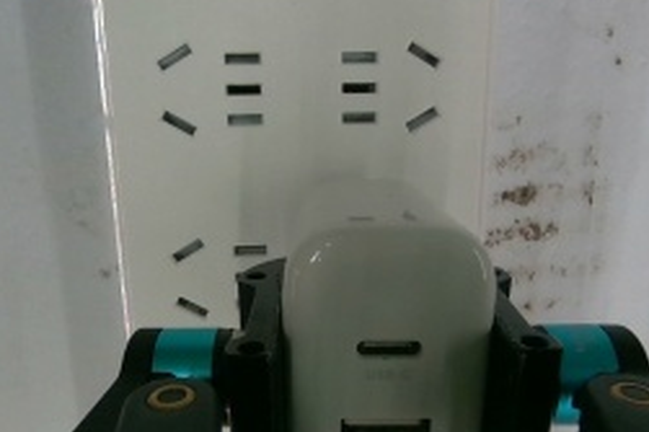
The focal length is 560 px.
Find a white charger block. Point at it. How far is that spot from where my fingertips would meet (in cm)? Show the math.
Where the fingertips would meet: pixel (353, 303), depth ~ 11.2 cm
White charger block: pixel (389, 278), depth ~ 8.1 cm
Ahead = object depth - fingertip depth = 8.1 - 11.2 = -3.1 cm
Right of the fingertips ~ 0.3 cm
Down from the fingertips ~ -0.5 cm
Total distance = sqrt(ahead**2 + right**2 + down**2) = sqrt((-3.1)**2 + 0.3**2 + (-0.5)**2) = 3.2 cm
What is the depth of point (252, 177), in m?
0.126
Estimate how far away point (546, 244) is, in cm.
16.6
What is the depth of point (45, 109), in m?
0.146
